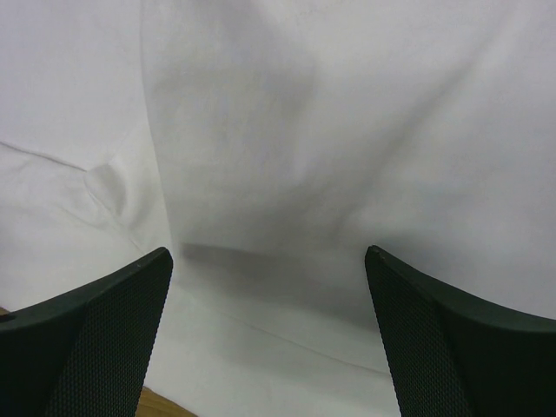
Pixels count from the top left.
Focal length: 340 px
Q1. How much more must the gripper move forward for its fingers to be level with the white cloth at pixel 319,130 (cm)? Roughly is fine.
A1. 4cm

Q2. Would the tool's pointing direction hit within 2cm of the white cloth at pixel 319,130? (yes/no)
A2. no

